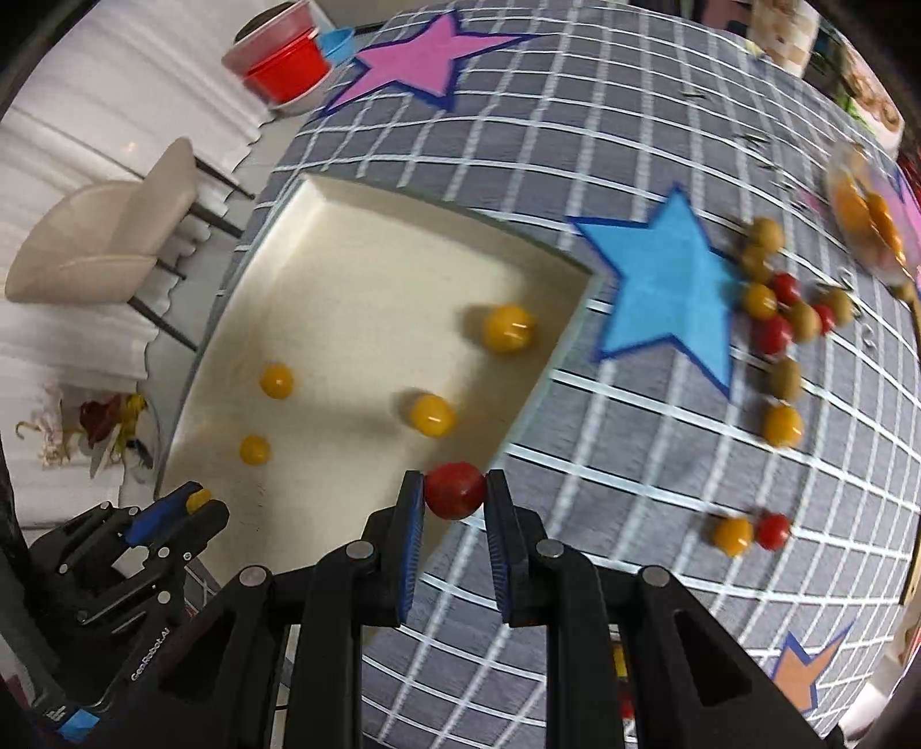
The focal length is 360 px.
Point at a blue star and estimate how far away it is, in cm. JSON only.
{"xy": [676, 290], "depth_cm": 16.4}
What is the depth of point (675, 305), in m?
0.16
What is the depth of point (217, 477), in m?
0.23
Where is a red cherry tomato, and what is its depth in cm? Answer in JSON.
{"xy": [455, 487], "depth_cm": 11.6}
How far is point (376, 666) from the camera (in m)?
0.18
